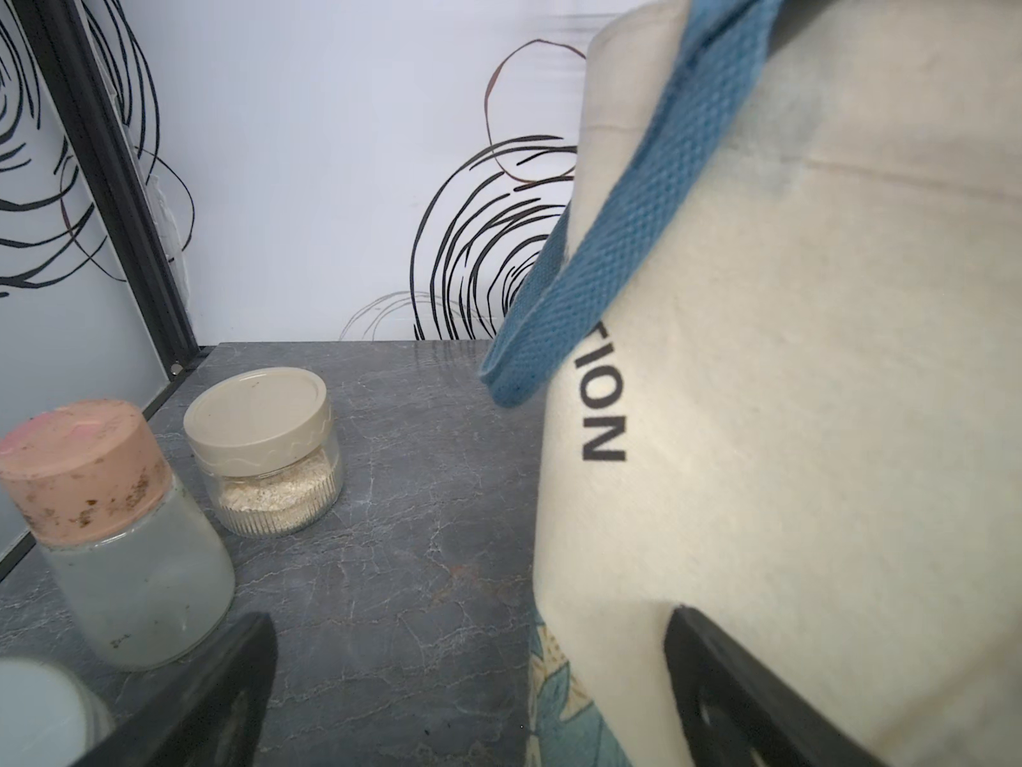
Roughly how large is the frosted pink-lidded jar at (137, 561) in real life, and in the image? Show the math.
True size: about 11.9 cm
Edge pixels: (55, 409), (186, 651)
Apparent size = sqrt((186 - 55)^2 + (651 - 409)^2) = 275 px
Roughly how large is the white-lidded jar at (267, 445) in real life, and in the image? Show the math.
True size: about 10.0 cm
Edge pixels: (243, 373), (296, 530)
Apparent size = sqrt((296 - 243)^2 + (530 - 373)^2) = 166 px
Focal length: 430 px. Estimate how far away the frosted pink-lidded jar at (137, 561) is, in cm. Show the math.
Depth = focal length * true size / apparent size = 430 * 11.9 / 275 = 18.6 cm
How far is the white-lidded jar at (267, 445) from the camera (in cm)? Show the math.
Depth = focal length * true size / apparent size = 430 * 10.0 / 166 = 25.9 cm
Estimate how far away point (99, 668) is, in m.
0.205
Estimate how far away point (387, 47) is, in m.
0.395
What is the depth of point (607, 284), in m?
0.094
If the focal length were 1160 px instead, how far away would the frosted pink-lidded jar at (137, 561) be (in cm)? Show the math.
Depth = focal length * true size / apparent size = 1160 * 11.9 / 275 = 50.2 cm
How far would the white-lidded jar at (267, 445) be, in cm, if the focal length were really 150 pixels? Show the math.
Depth = focal length * true size / apparent size = 150 * 10.0 / 166 = 9.0 cm
